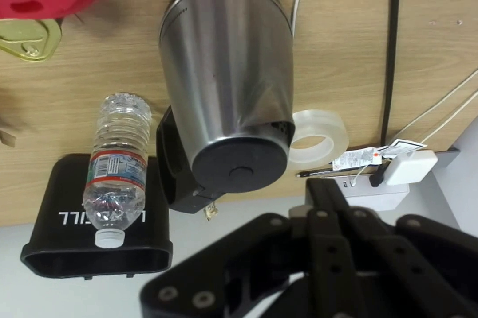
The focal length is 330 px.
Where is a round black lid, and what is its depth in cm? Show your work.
Position in the image: (240, 164)
Edges: (192, 168), (287, 162)
Size in pixels = √((287 - 192)² + (168 - 162)²) = 95 px
True size ≈ 7.8 cm
Depth = focal length × true size / size in pixels = 330 × 7.8 / 95 = 27.1 cm
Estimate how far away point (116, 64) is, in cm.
39.6
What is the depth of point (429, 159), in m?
0.632
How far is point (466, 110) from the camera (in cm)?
57.9
